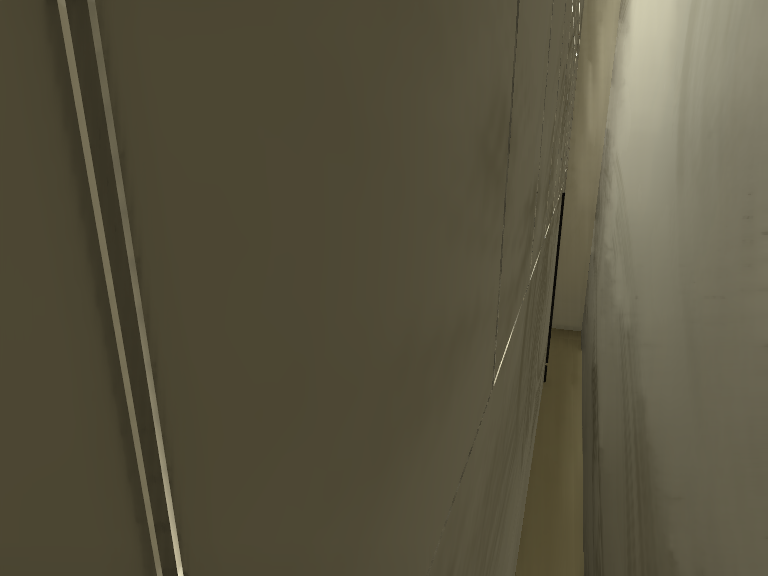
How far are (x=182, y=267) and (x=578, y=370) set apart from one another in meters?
2.464

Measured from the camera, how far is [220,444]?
6.9 cm

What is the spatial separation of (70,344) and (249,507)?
43 mm

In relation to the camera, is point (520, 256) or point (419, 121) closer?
point (419, 121)

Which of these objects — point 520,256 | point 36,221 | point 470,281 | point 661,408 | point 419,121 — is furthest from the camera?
point 661,408

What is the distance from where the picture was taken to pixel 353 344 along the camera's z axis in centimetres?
11.0

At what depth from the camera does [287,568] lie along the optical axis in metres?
0.091

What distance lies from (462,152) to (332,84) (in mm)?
114

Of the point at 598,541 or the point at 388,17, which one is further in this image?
the point at 598,541

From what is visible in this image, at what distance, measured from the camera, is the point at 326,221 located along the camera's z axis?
9.2 centimetres

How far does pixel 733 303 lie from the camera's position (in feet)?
1.182

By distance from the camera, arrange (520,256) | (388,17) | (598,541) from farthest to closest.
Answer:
(598,541), (520,256), (388,17)

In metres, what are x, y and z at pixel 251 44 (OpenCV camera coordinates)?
(-0.018, -0.033, 0.066)

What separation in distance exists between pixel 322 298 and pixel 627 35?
1.963 meters

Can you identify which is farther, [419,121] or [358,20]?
[419,121]

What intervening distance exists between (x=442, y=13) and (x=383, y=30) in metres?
0.052

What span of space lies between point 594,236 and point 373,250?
2.544 m

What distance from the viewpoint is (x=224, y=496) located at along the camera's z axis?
7.1cm

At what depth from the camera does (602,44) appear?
236.6 cm

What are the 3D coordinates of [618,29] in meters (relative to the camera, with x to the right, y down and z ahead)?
(1.061, -1.170, 2.235)

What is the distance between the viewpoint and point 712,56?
1.629ft

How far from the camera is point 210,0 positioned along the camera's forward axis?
58 mm

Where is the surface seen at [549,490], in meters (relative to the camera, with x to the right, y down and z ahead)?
(0.510, 0.624, 1.522)
